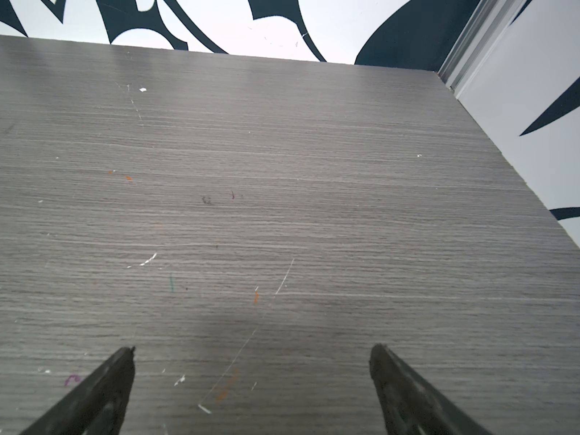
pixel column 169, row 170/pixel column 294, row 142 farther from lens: pixel column 294, row 142
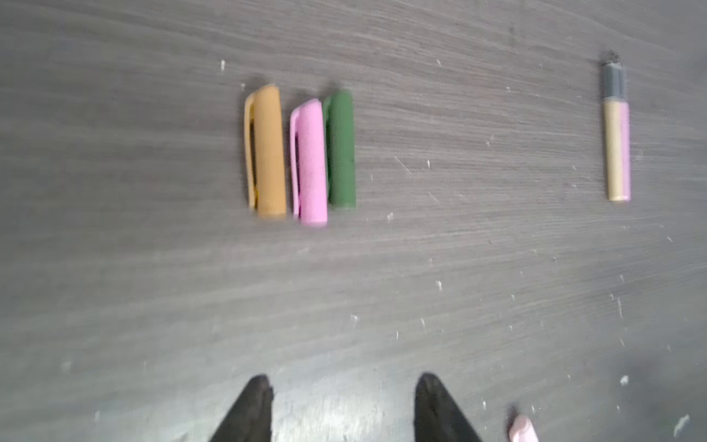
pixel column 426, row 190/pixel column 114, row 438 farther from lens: pixel column 426, row 190
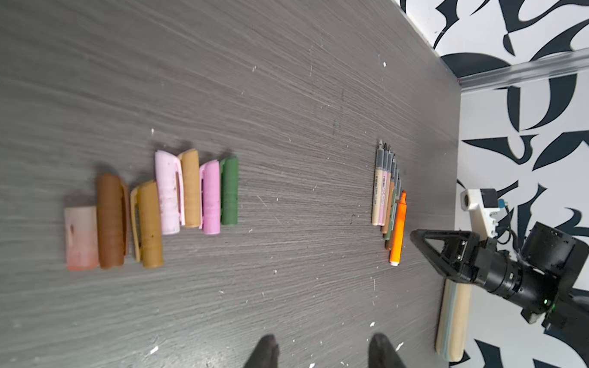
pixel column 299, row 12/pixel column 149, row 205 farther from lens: pixel column 299, row 12
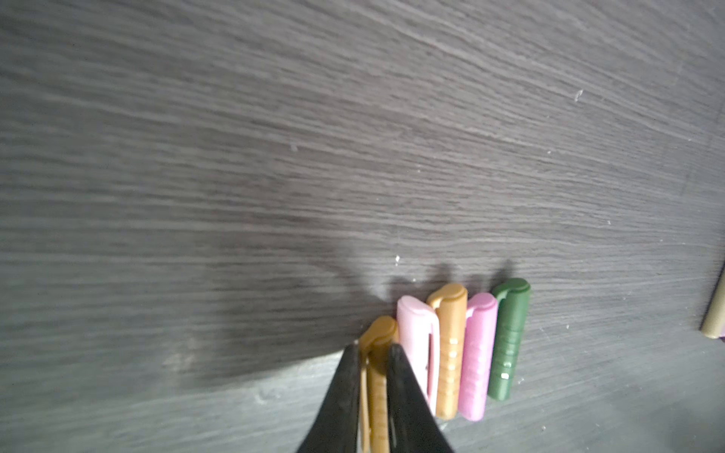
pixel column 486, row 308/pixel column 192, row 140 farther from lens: pixel column 486, row 308
